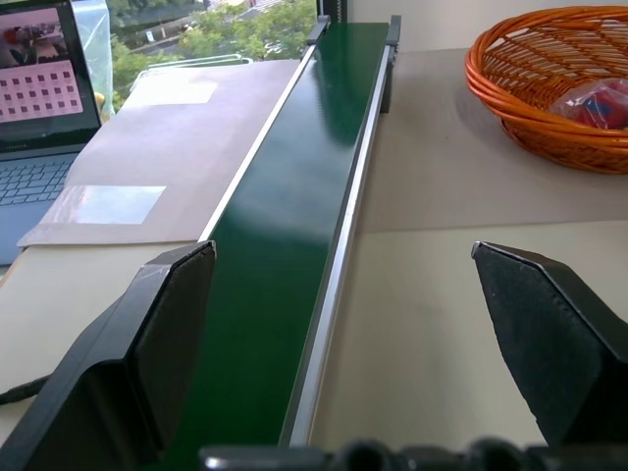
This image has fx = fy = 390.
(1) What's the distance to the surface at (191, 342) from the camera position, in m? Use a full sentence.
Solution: Relative to the camera, the surface at (191, 342) sits at a depth of 0.082 m.
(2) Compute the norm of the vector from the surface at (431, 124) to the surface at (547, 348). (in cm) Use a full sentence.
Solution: The vector from the surface at (431, 124) to the surface at (547, 348) has a length of 40.3 cm.
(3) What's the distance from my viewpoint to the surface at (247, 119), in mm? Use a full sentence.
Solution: The distance from the camera to the surface at (247, 119) is 487 mm.
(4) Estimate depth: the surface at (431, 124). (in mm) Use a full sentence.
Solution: Relative to the camera, the surface at (431, 124) sits at a depth of 436 mm.
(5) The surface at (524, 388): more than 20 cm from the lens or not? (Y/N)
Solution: N
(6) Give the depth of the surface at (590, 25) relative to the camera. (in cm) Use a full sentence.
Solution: Seen from the camera, the surface at (590, 25) lies at a depth of 44.5 cm.
